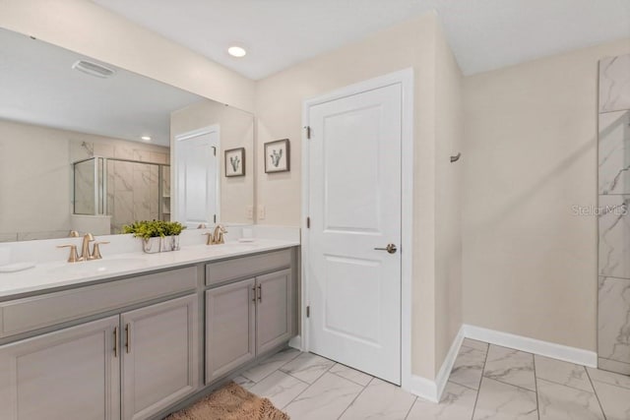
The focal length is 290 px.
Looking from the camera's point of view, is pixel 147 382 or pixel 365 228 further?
pixel 365 228

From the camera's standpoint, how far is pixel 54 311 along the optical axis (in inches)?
46.8

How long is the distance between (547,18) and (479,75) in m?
0.76

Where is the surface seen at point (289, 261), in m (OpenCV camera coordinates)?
(-0.20, 0.41, 2.39)

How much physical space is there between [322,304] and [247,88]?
2035 millimetres

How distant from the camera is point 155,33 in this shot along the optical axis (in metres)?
2.04

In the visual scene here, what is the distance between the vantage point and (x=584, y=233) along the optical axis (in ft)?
7.38

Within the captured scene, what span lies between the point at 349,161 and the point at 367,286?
0.91 m

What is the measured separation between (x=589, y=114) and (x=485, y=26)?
110cm

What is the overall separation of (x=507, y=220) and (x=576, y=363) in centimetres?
117

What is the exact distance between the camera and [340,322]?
2221 millimetres

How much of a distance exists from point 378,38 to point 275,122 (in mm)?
1069

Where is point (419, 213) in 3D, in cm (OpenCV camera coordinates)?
(67, 3, 187)

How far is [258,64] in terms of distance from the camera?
248 cm

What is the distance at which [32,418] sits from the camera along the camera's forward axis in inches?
44.7

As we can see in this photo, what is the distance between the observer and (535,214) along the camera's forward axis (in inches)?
95.7

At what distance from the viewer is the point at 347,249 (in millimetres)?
2174

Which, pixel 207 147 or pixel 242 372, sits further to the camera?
pixel 207 147

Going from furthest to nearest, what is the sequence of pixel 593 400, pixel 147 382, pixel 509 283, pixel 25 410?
pixel 509 283 → pixel 593 400 → pixel 147 382 → pixel 25 410

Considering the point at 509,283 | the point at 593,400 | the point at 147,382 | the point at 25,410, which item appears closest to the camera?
the point at 25,410

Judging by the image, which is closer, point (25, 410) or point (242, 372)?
point (25, 410)

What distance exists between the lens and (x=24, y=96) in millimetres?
1586

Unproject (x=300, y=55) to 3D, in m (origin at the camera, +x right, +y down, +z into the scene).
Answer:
(-0.11, -1.23, 2.35)
